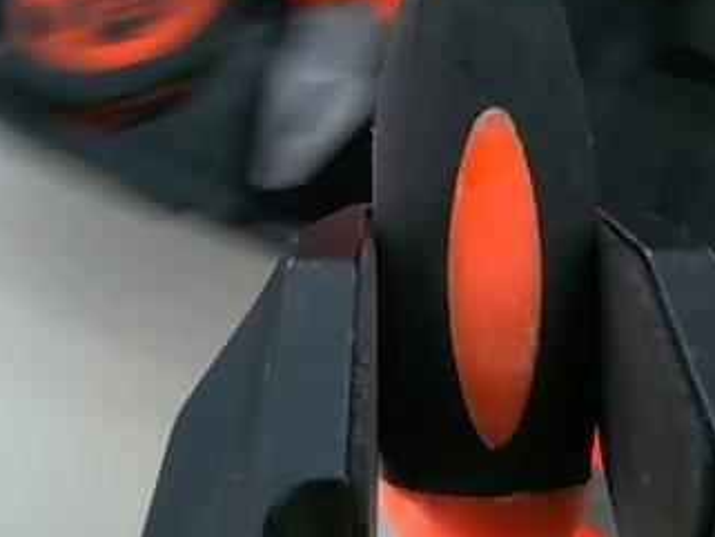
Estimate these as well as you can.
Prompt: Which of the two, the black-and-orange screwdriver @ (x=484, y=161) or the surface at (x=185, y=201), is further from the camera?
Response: The surface at (x=185, y=201).

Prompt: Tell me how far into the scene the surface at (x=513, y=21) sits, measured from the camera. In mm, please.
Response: 84 mm.

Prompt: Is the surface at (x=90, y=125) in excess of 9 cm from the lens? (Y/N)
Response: Y.

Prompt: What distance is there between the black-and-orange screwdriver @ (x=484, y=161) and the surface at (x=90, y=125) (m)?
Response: 0.146 m.

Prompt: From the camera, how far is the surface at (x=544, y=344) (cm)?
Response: 8.0 cm.

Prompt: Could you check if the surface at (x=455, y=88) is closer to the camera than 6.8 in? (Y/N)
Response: Y.

